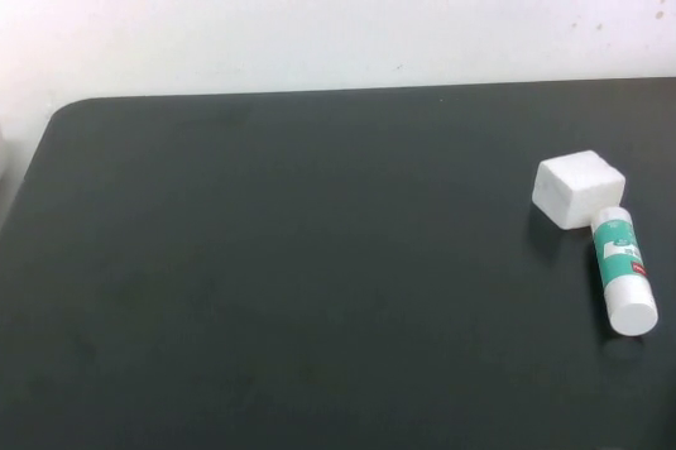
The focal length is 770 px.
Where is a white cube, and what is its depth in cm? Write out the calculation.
Position in the image: (576, 187)
Opposite edges: (549, 160), (600, 211)
Size in the image = √((600 - 549)² + (211 - 160)²) = 72 px
Real size ≈ 4.1 cm
Depth = focal length × real size / size in the image = 770 × 4.1 / 72 = 43.8 cm
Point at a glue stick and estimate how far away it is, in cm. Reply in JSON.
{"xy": [623, 269], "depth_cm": 37.4}
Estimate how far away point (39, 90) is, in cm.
59.1
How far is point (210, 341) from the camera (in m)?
0.365
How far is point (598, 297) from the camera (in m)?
0.383
